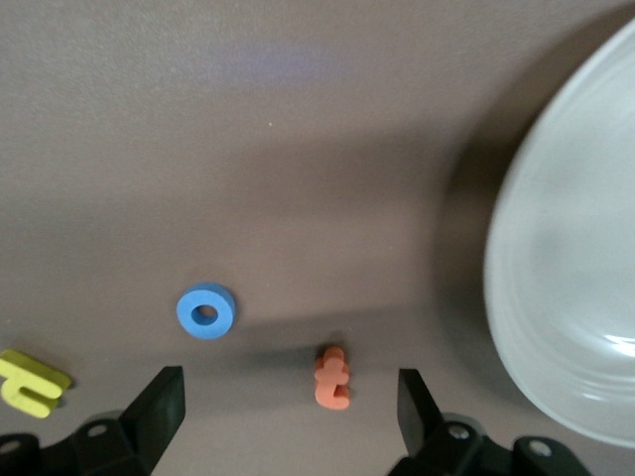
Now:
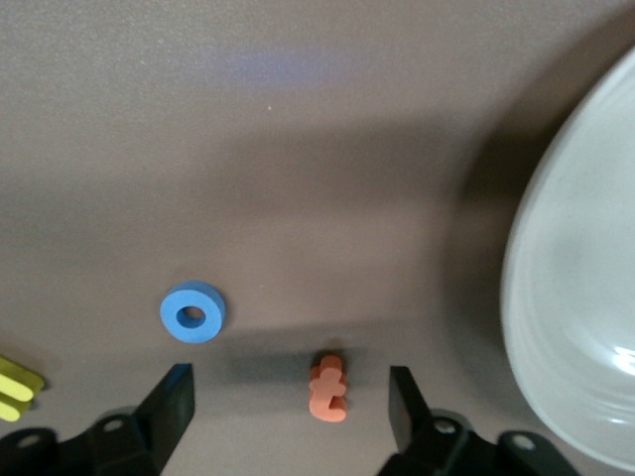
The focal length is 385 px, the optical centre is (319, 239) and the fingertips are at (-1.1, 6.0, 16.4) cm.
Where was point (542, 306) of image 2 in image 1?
[525, 295]
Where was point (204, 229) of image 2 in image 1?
[215, 234]
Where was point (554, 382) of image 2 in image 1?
[540, 365]
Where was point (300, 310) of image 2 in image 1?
[304, 306]
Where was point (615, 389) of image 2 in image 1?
[598, 370]
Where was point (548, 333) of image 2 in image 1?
[532, 320]
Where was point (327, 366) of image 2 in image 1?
[330, 356]
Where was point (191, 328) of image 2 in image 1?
[205, 325]
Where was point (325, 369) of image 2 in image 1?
[329, 359]
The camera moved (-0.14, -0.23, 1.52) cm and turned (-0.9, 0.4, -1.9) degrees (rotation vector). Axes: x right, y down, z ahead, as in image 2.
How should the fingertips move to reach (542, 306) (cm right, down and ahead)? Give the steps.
Same point in image 1: (525, 295)
Lens distortion: small
Without the rotation = (525, 295) rotated by (0.9, -0.4, 1.9) degrees = (519, 295)
Shift in x = 519 - 542 = -23 px
Pixels from centre = 519 - 319 = 200 px
Depth = (focal length * move right - pixels from centre * move ahead) / shift = (385 * (-0.14) - 200 * 1.52) / (-23) = (-53.9 - 304) / (-23) = -357.9 / (-23) = 15.6 cm
Right of the camera = (x - centre x) * depth / focal length = (542 - 319) * 15.6 / 385 = 9.0 cm
Down from the camera = (y - centre y) * depth / focal length = (306 - 239) * 15.6 / 385 = 2.7 cm
From the fingertips = (right, down, depth) - fingertips = (9.0, 2.7, 15.6) - (-1.1, 6.0, 16.4) = (10.1, -3.3, -0.8) cm
Would the fingertips close on that exact spot? no
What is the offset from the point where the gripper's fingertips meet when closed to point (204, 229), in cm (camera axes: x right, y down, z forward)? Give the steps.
Same point in image 1: (215, 234)
Lens distortion: small
Without the rotation = (215, 234) rotated by (0.9, -0.4, 1.9) degrees = (212, 224)
Shift in x = 212 - 204 = 8 px, too small to triangulate
Depth by eye ≈ 14.9 cm
Right of the camera = (x - centre x) * depth / focal length = (204 - 319) * 14.9 / 385 = -4.5 cm
Down from the camera = (y - centre y) * depth / focal length = (229 - 239) * 14.9 / 385 = -0.4 cm
From the fingertips = (right, down, depth) - fingertips = (-4.5, -0.4, 14.9) - (-1.1, 6.0, 16.4) = (-3.4, -6.4, -1.5) cm
Would the fingertips close on that exact spot? no
